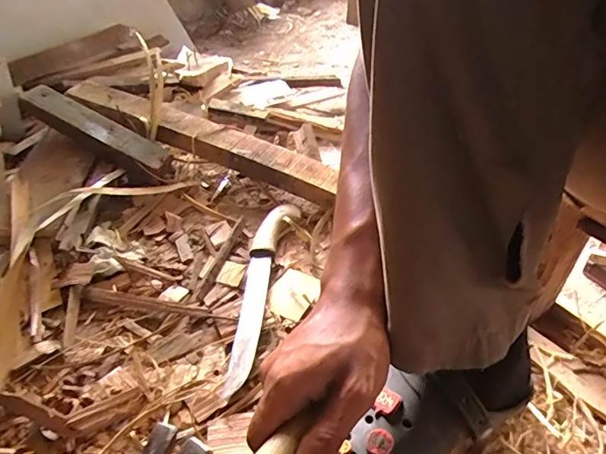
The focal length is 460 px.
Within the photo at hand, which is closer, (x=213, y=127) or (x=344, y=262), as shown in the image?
(x=344, y=262)

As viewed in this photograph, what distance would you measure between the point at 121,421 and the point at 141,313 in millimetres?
155

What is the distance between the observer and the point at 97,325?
611mm

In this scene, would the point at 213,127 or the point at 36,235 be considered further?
the point at 213,127

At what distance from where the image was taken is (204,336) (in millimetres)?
600

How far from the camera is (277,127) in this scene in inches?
40.41

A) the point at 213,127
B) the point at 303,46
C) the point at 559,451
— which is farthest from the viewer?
the point at 303,46

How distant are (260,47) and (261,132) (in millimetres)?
753

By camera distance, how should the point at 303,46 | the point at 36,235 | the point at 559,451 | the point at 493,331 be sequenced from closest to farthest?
1. the point at 493,331
2. the point at 559,451
3. the point at 36,235
4. the point at 303,46

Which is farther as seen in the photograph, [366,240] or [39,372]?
[39,372]

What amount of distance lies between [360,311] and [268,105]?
85.3 cm

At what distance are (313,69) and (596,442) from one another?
4.132ft

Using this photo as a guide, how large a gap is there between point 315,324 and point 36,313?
0.48 metres

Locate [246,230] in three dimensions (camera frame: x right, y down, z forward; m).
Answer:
(-0.093, 0.006, 0.751)

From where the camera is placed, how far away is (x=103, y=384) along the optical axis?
20.98 inches

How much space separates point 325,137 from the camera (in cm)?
99.2

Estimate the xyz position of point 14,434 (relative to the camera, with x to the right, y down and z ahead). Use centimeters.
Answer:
(-31.0, 22.3, 48.9)

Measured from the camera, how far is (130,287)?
655 mm

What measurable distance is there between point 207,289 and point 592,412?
19.64 inches

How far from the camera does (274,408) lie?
0.916ft

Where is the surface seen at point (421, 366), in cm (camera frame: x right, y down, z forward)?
(8.2, 9.7, 31.6)

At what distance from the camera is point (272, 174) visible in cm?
80.4

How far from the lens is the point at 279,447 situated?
0.27m
